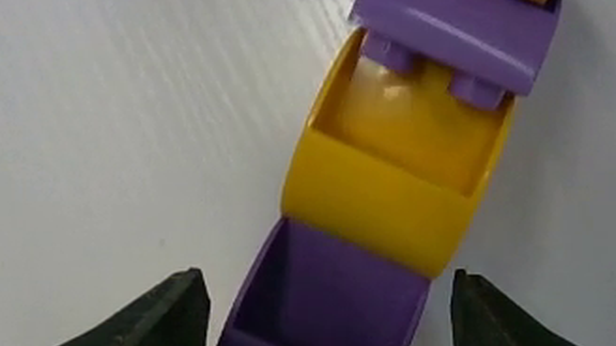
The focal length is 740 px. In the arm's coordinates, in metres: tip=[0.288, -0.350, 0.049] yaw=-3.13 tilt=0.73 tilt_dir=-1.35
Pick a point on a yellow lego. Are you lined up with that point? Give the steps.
Yellow lego: pixel (393, 164)
Spot straight below the gripper: (326, 293)
Error right in the picture ≈ 0.015 m
Error up in the picture ≈ 0.028 m
Picture right, in the arm's axes = (cos(yaw), sin(yaw)) = (cos(-3.13), sin(-3.13)) = (-1.000, -0.012)
Picture up, in the arm's axes = (-sin(yaw), cos(yaw)) = (0.012, -1.000)
Move = error right × picture right + error up × picture up = 0.015 × (-1.000, -0.012) + 0.028 × (0.012, -1.000) = (-0.015, -0.028) m
Target = tip + move = (0.288, -0.350) + (-0.015, -0.028) = (0.273, -0.378) m
Distance to move = √((-0.015)² + (-0.028)²) = 0.032 m
Lined up (within 0.02 m)? 0.032 ≥ 0.02, so no
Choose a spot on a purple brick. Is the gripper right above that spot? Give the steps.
Purple brick: pixel (325, 314)
Spot straight below the gripper: (326, 293)
Error right in the picture ≈ 0.003 m
Error up in the picture ≈ 0.000 m
Picture right, in the arm's axes = (cos(yaw), sin(yaw)) = (cos(-3.13), sin(-3.13)) = (-1.000, -0.012)
Picture up, in the arm's axes = (-sin(yaw), cos(yaw)) = (0.012, -1.000)
Move = error right × picture right + error up × picture up = 0.003 × (-1.000, -0.012) + 0.000 × (0.012, -1.000) = (-0.003, 0.000) m
Target = tip + move = (0.288, -0.350) + (-0.003, 0.000) = (0.285, -0.350) m
Distance to move = √((-0.003)² + 0.000²) = 0.003 m
Lined up (within 0.02 m)? 0.003 < 0.02, so yes
